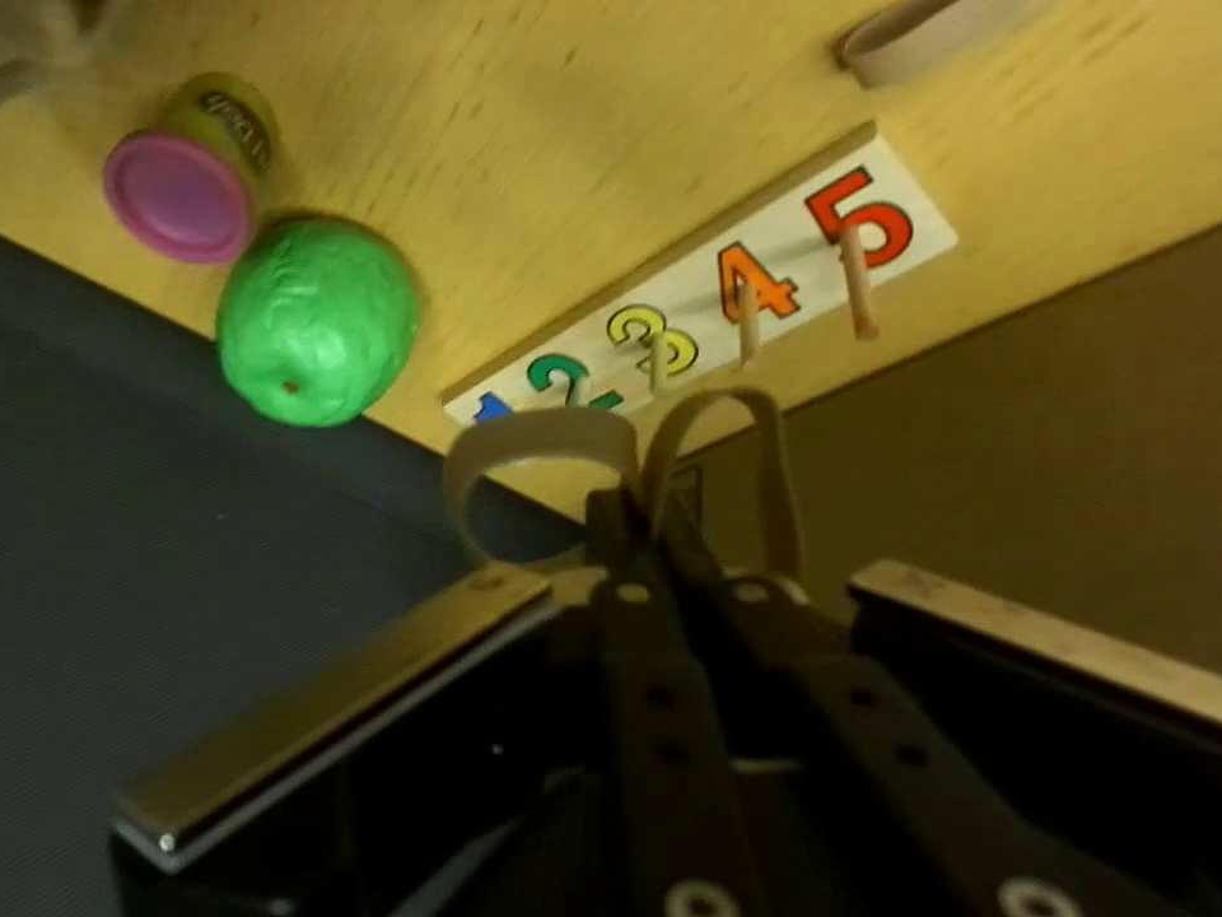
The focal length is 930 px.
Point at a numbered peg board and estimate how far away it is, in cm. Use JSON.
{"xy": [764, 246], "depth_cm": 32.8}
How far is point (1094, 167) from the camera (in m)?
0.293
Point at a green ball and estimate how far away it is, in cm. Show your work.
Position in the image: (316, 307)
Edge pixels: (283, 422), (349, 223)
Size in pixels = √((349 - 283)² + (422 - 223)²) = 210 px
True size ≈ 8.1 cm
Depth = focal length · true size / size in pixels = 930 · 8.1 / 210 = 35.9 cm
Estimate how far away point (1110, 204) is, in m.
0.300
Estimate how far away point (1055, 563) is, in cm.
27.7
